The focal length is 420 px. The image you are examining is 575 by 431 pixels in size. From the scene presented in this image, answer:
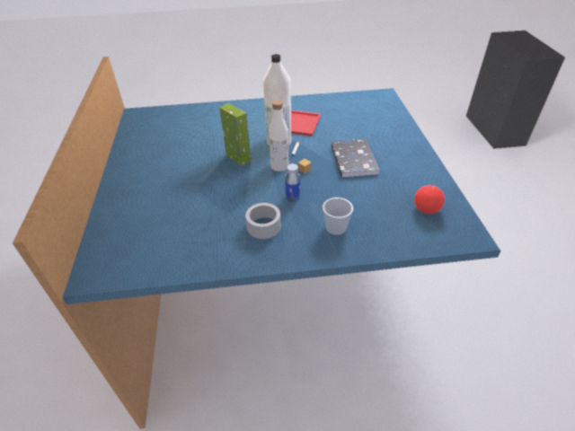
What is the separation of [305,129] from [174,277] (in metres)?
0.77

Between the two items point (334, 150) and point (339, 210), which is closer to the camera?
point (339, 210)

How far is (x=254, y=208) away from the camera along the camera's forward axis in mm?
1181

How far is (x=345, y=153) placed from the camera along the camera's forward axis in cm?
140.9

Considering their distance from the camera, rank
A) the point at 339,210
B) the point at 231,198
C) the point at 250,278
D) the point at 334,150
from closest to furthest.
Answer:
the point at 250,278 → the point at 339,210 → the point at 231,198 → the point at 334,150

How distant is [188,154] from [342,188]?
1.810ft

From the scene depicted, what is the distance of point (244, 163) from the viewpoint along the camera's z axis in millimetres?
1403

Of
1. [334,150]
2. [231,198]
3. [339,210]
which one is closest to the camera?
[339,210]

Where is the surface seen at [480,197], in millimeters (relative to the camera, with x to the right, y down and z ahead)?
(1143, -104, 2487)

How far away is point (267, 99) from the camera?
1.36 meters

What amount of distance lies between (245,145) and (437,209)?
0.62 meters

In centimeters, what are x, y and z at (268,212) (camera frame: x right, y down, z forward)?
(-5.5, -0.9, 120.1)

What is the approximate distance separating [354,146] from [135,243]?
30.43 inches

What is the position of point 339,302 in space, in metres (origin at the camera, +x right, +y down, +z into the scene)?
(0.243, 0.407, 1.969)

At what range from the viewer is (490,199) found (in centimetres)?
247.4

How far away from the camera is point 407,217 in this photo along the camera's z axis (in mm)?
1206

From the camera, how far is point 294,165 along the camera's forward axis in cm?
120.8

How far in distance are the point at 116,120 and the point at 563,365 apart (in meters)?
2.04

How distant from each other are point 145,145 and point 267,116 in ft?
1.51

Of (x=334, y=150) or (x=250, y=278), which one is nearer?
(x=250, y=278)

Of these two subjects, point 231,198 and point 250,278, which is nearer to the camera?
point 250,278

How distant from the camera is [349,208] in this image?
45.01 inches

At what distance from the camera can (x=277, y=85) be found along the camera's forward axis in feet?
4.31
